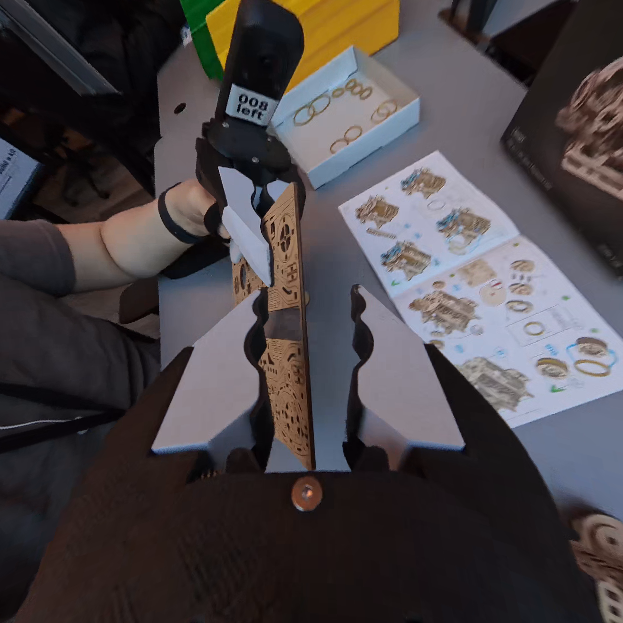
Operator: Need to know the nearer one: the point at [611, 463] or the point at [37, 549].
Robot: The point at [611, 463] is nearer the lens.
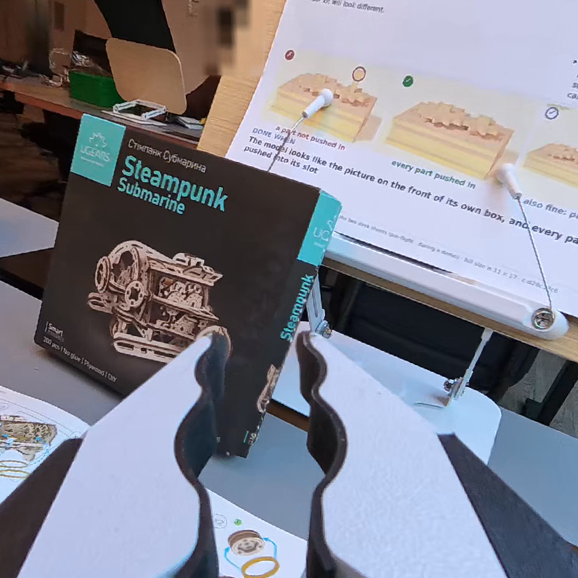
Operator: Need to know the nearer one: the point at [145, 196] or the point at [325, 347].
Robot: The point at [325, 347] is nearer the lens.
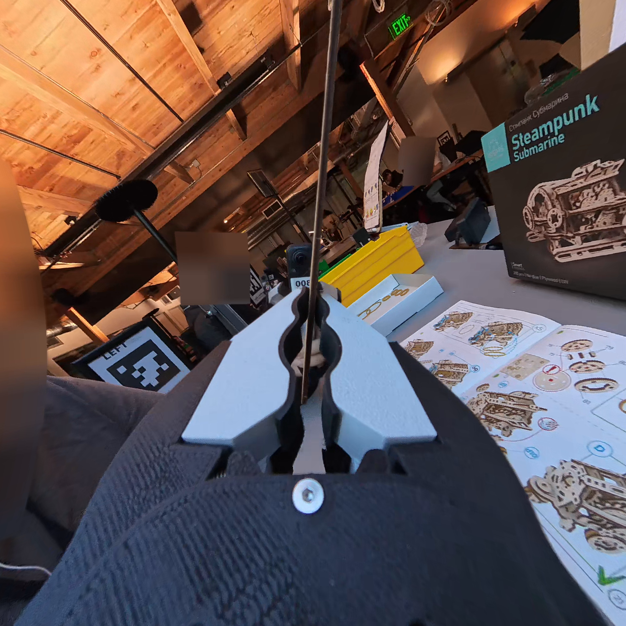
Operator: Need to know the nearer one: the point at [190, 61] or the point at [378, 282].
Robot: The point at [378, 282] is nearer the lens.
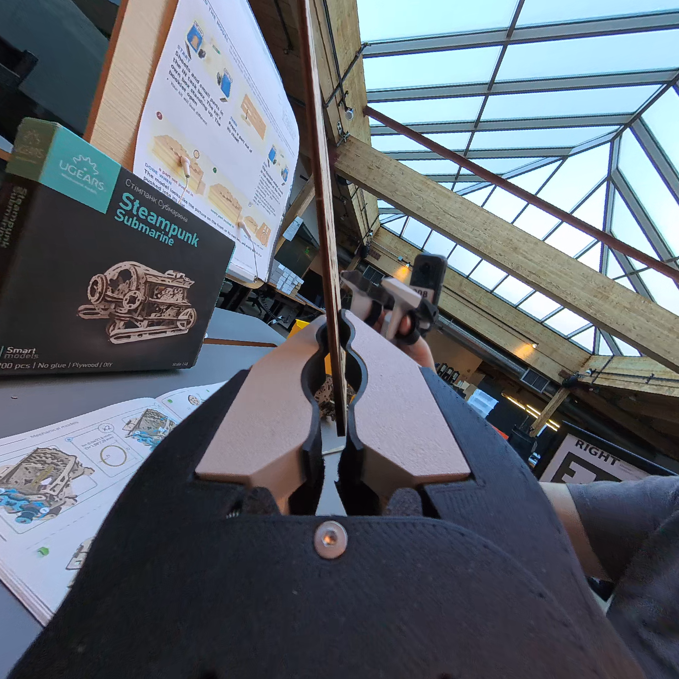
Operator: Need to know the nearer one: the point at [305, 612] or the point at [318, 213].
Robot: The point at [305, 612] is nearer the lens.
